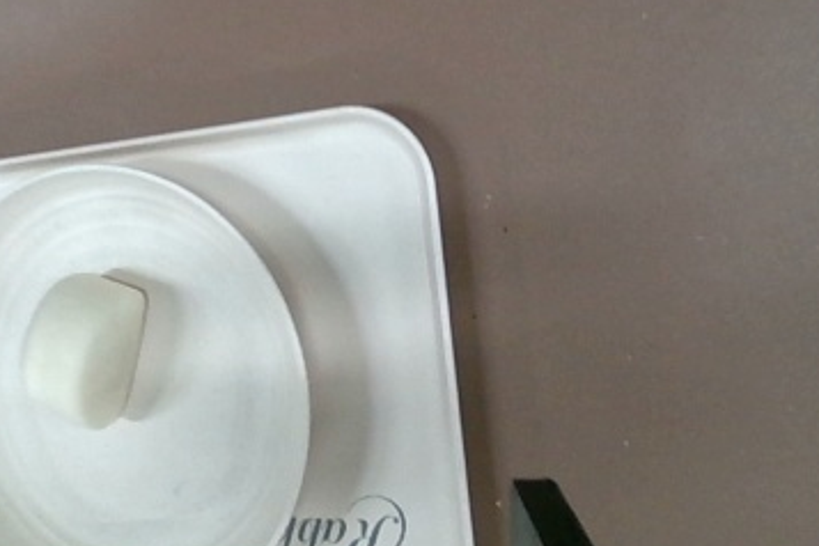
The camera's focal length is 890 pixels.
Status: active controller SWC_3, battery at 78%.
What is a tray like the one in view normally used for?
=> It is normally used for carrying or holding dishes, food or other small items.
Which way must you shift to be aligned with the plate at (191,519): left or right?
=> Left.
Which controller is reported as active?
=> SWC_3
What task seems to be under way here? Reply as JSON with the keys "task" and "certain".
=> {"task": "possibly picking up or placing the pale object on the round white dish", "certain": false}
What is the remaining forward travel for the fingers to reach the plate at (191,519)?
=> About 0.21 m.
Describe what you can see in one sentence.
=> A pale, rounded piece of something sits on a round white plate, which rests on a white tray with dark lettering on a brown surface.
